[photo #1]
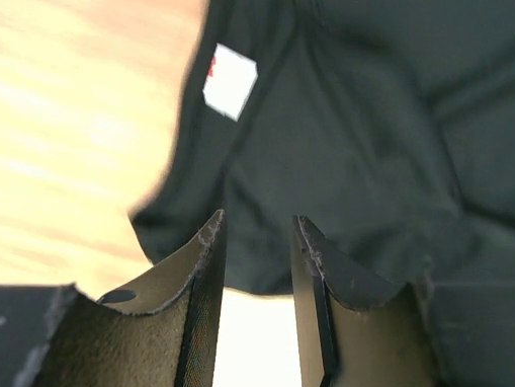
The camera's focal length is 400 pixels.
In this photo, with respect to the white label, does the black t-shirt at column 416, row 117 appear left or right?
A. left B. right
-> B. right
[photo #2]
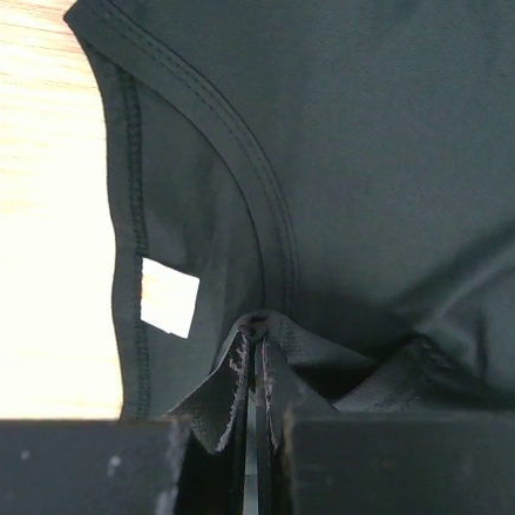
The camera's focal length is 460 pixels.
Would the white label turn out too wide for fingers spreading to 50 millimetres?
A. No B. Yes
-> A. No
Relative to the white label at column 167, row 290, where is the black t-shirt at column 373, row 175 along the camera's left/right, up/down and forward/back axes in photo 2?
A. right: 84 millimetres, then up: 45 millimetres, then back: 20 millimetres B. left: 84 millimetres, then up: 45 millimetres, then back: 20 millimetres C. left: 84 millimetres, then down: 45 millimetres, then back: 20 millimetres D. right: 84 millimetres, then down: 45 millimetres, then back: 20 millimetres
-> A. right: 84 millimetres, then up: 45 millimetres, then back: 20 millimetres
